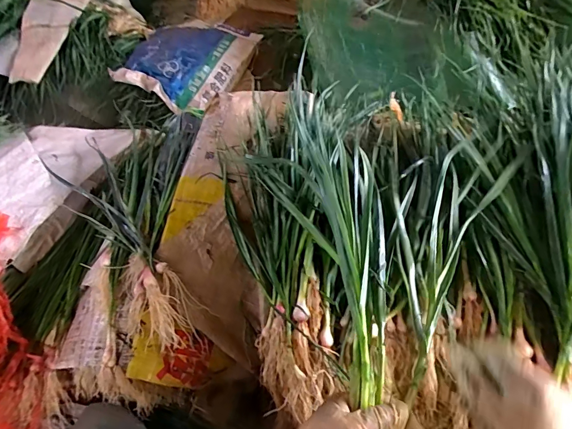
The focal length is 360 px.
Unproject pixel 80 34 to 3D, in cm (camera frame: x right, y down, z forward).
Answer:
(-72.0, -62.9, 124.4)

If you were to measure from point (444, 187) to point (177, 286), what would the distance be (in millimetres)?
391

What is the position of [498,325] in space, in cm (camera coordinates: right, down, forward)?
(24.8, 12.9, 41.5)

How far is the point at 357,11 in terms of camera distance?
3.377ft

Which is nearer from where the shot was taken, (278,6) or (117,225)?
(117,225)

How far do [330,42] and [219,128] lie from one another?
0.619 meters

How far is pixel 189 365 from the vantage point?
0.479 metres

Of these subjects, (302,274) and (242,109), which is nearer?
(302,274)

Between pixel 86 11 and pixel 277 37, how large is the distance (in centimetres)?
71.6

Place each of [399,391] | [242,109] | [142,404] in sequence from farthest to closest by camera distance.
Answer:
[242,109]
[142,404]
[399,391]

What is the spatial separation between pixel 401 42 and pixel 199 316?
891 mm

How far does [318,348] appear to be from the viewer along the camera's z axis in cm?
42.4

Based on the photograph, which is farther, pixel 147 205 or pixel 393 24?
pixel 393 24

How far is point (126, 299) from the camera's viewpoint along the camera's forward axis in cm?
52.9

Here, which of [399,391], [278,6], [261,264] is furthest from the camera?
[278,6]

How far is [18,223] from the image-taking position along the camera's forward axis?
671 mm

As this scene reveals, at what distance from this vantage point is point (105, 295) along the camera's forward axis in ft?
1.754

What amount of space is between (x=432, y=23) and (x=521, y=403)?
3.170 ft

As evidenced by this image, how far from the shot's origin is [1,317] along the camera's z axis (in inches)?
24.25

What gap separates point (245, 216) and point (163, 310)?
17.6 centimetres

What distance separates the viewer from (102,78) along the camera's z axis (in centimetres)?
120.2

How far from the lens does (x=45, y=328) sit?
0.650 meters

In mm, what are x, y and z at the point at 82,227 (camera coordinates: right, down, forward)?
(-425, 27, 745)
